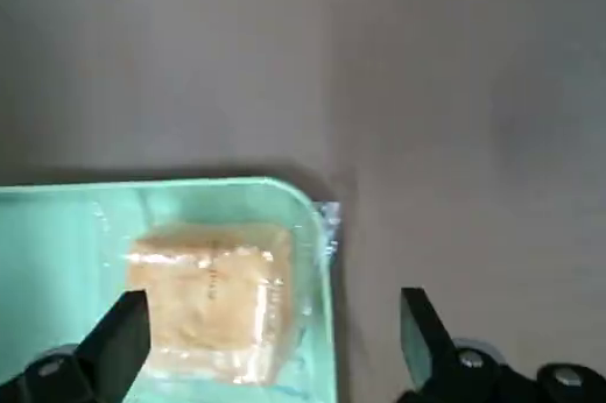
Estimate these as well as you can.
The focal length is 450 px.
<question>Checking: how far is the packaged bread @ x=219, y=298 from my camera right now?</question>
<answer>21.3 centimetres</answer>
